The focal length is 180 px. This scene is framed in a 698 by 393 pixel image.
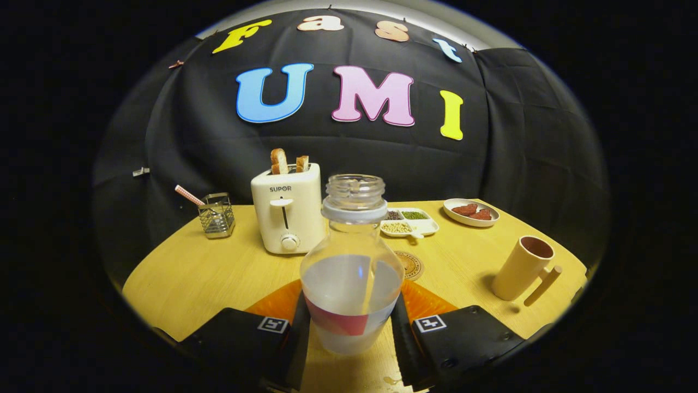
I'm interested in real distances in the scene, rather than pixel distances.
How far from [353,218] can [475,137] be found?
112.6 cm

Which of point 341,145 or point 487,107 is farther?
point 487,107

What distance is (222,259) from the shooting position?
0.27 m

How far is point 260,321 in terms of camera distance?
0.205ft

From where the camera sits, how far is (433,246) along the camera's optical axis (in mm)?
358

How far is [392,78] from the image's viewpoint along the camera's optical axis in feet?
1.90

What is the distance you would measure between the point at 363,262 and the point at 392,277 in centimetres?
2.1

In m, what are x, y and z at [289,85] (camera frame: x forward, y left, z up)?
(0.500, 0.241, 0.514)

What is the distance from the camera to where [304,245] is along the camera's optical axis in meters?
0.31

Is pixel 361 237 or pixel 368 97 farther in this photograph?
pixel 368 97

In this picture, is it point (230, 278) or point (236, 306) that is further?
point (230, 278)

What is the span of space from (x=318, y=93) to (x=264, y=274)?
26.72 inches

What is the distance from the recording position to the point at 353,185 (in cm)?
8.4

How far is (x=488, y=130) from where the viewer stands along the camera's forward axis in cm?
82.3

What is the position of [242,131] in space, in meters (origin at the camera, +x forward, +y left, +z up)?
(0.514, 0.407, 0.306)

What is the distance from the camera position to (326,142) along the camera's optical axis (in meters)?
0.62

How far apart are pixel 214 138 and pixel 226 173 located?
0.17 meters
